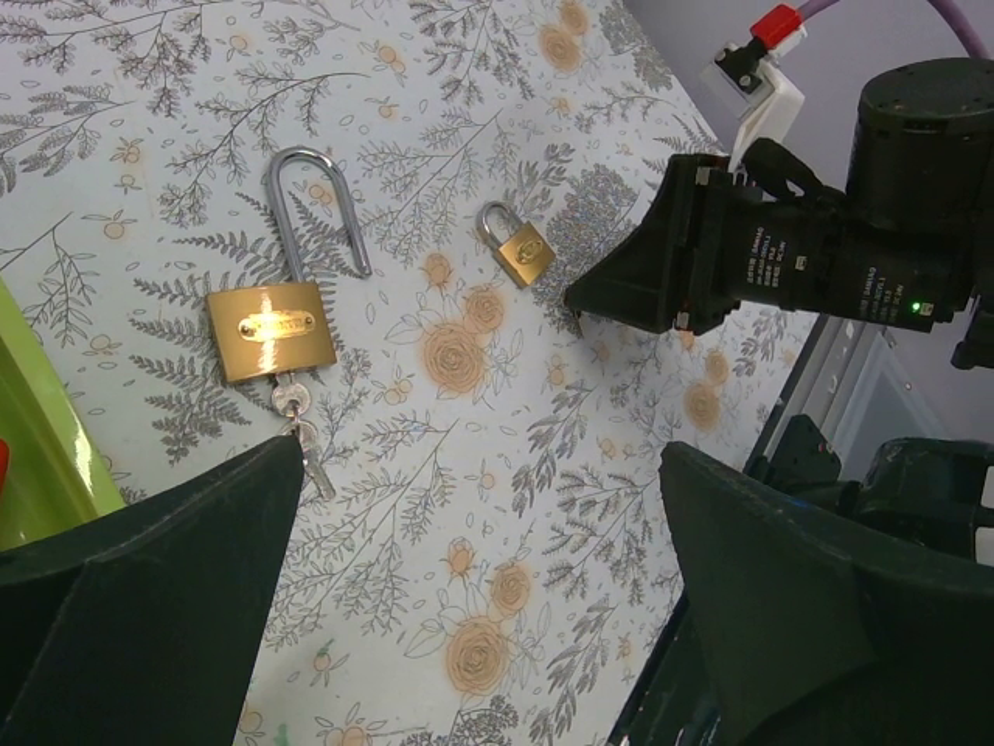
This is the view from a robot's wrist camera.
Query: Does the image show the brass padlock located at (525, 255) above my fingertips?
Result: yes
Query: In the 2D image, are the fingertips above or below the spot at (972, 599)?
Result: above
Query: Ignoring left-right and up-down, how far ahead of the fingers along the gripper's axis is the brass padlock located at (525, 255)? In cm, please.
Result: 23.8 cm
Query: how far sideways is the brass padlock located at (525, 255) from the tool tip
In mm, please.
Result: right by 27 mm
